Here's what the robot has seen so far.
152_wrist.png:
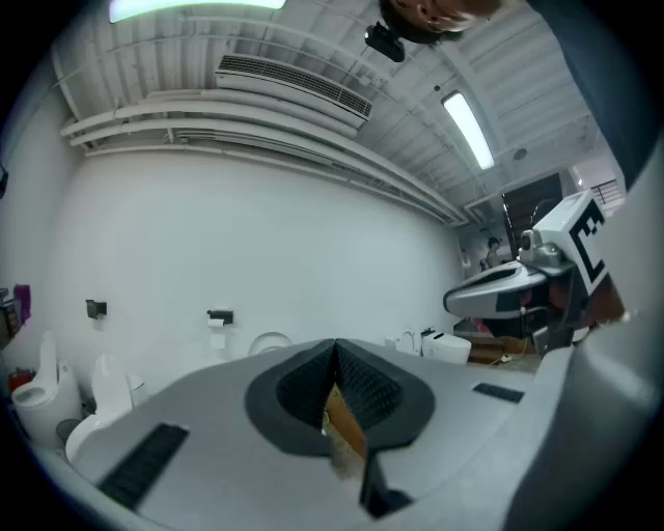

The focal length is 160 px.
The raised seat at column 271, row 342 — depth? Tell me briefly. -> Maybe 3.1 feet.
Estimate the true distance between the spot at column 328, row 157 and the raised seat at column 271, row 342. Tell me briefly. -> Somewhere around 5.4 feet.
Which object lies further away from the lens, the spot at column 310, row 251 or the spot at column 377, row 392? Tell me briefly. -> The spot at column 310, row 251 is more distant.
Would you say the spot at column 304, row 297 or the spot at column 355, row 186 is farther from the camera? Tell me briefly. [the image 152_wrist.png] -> Looks like the spot at column 355, row 186.
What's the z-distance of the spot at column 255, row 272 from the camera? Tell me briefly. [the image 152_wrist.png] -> Close to 3.7 feet.
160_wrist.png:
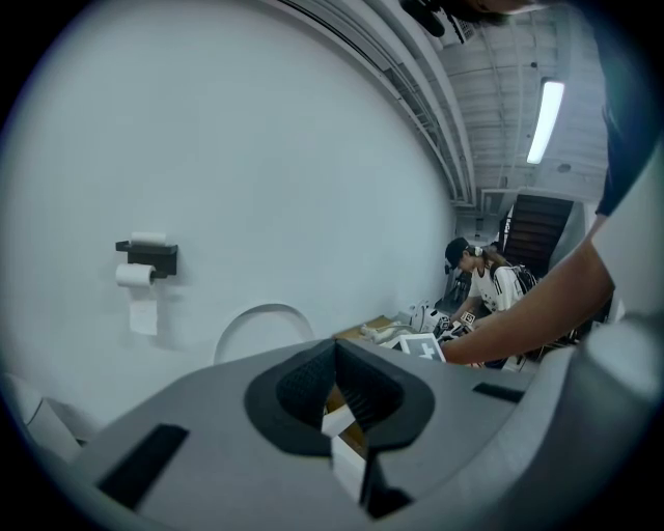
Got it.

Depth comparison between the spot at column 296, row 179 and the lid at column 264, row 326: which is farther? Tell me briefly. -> The spot at column 296, row 179 is further away.
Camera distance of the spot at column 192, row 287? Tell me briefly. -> 1.3 feet or so.
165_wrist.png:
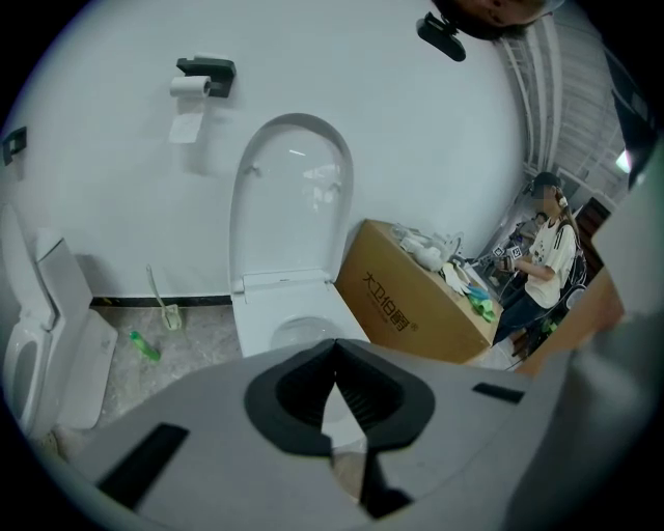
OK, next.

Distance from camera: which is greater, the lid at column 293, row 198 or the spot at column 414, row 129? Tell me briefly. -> The spot at column 414, row 129 is the farther one.
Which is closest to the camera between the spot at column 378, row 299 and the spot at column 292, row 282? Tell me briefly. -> Closer: the spot at column 292, row 282
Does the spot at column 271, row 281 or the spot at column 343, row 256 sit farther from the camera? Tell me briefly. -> Probably the spot at column 343, row 256.
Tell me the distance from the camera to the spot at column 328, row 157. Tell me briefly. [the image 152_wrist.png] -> Maybe 4.4 feet.
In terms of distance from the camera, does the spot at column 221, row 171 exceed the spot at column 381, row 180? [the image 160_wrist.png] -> No.
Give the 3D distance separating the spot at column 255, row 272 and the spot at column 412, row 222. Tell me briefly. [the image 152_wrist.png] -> It comes to 7.5 feet.
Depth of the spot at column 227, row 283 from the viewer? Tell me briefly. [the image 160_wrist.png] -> It's 1.6 feet away.
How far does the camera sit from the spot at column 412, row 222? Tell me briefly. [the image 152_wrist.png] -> The spot at column 412, row 222 sits about 7.4 feet away.
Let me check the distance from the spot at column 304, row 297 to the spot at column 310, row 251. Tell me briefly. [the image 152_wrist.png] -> Roughly 1.3 feet.
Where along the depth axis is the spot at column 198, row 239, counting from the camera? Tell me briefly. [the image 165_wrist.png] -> 1.8 feet, roughly.
